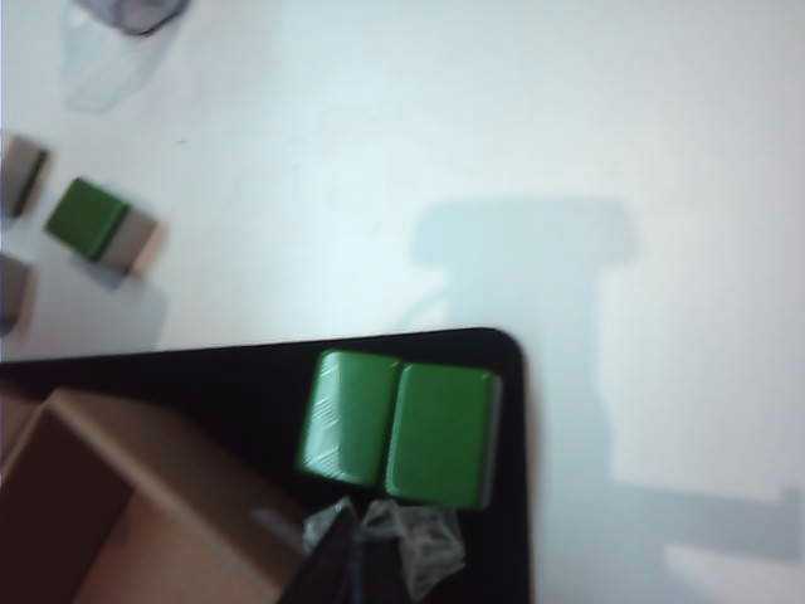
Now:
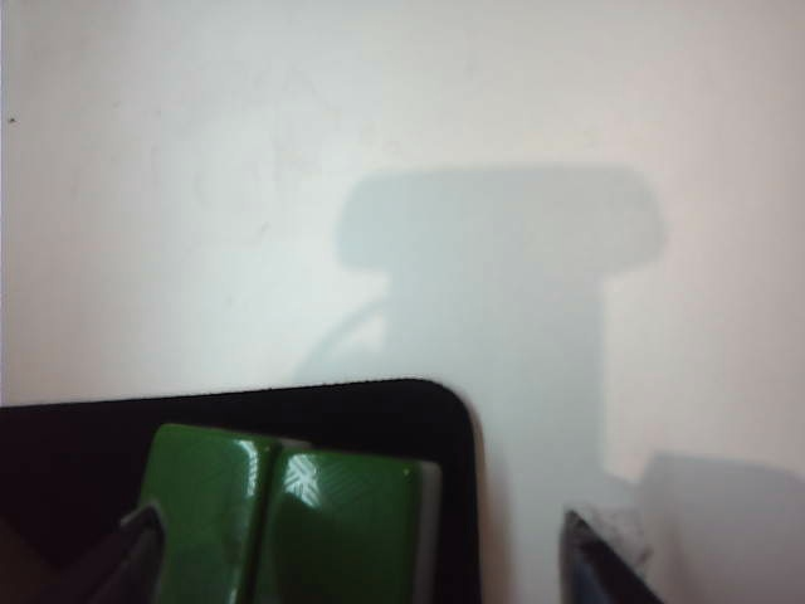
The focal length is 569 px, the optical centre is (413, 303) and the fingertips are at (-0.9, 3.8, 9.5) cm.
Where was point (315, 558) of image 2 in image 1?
[426, 427]
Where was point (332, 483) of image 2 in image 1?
[435, 384]
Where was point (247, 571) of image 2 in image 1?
[385, 436]
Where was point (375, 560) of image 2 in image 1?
[464, 428]
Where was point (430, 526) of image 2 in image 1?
[495, 416]
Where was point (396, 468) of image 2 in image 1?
[477, 375]
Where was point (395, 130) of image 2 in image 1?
[466, 163]
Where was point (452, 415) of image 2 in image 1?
[508, 350]
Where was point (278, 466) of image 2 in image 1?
[401, 375]
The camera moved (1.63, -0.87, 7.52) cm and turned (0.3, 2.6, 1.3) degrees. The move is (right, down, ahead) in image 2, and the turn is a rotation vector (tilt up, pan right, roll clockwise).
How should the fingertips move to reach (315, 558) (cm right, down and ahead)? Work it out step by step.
Match in image 1: (426, 427)
Lens distortion: small
With the camera's turn undone = (426, 427) rotated by (-0.3, -2.6, -1.3) degrees = (403, 430)
Parallax in y = 430 − 558 = -128 px
Pixels from centre = 430 − 303 = 127 px
Depth = (focal length × move down − pixels from centre × move ahead) / parallax = (569 × (-0.87) − 127 × 7.52) / (-128) = (-495.03 − 955.04) / (-128) = -1450.07 / (-128) = 11.3 cm
Right of the camera = (x − centre x) × depth / focal length = (315 − 413) × 11.3 / 569 = -1.9 cm
Down from the camera = (y − centre y) × depth / focal length = (558 − 303) × 11.3 / 569 = 5.1 cm
From the fingertips = (right, down, depth) − fingertips = (-1.9, 5.1, 11.3) − (-0.9, 3.8, 9.5) = (-1.0, 1.3, 1.8) cm
Between the fingers? no
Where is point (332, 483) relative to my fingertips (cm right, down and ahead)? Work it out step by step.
Match in image 1: (435, 384)
Lens distortion: small
With the camera's turn undone = (435, 384) rotated by (-0.3, -2.6, -1.3) degrees = (411, 387)
Parallax in y = 387 − 483 = -96 px
Pixels from centre = 387 − 303 = 84 px
Depth = (focal length × move down − pixels from centre × move ahead) / parallax = (569 × (-0.87) − 84 × 7.52) / (-96) = (-495.03 − 631.68) / (-96) = -1126.71 / (-96) = 11.7 cm
Right of the camera = (x − centre x) × depth / focal length = (332 − 413) × 11.7 / 569 = -1.7 cm
Down from the camera = (y − centre y) × depth / focal length = (483 − 303) × 11.7 / 569 = 3.7 cm
From the fingertips = (right, down, depth) − fingertips = (-1.7, 3.7, 11.7) − (-0.9, 3.8, 9.5) = (-0.8, -0.1, 2.2) cm
Between the fingers? no
